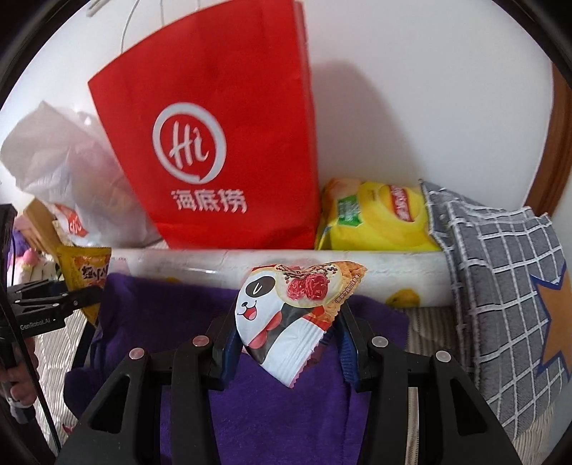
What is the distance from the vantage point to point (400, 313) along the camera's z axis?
7.02 inches

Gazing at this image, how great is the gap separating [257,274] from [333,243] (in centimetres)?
14.7

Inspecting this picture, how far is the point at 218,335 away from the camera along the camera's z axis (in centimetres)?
7.7

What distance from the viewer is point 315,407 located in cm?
14.6

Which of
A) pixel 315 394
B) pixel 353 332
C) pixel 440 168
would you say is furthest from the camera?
pixel 440 168

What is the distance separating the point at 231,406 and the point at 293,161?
21.7 centimetres

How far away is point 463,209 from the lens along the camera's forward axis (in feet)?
0.579

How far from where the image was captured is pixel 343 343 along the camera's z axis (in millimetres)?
81

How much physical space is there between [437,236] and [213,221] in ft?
0.859

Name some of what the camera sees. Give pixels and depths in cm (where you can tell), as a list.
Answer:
- panda snack packet (289, 311): 7.9 cm
- yellow chip bag (375, 218): 23.7 cm
- purple cloth (250, 412): 14.8 cm
- yellow snack packet (85, 275)
- grey checked cushion (501, 279)

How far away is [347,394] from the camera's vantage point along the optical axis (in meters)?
0.147

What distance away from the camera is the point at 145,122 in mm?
152

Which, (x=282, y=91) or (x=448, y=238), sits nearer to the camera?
(x=282, y=91)

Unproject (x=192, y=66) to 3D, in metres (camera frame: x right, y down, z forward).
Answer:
(-0.073, -0.132, 0.112)

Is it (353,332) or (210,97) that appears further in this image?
(210,97)

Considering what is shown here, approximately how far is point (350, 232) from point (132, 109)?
0.259 metres

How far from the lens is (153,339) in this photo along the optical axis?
196 mm

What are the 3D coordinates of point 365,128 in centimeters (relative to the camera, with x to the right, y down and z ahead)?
(9.6, -14.8, 24.4)
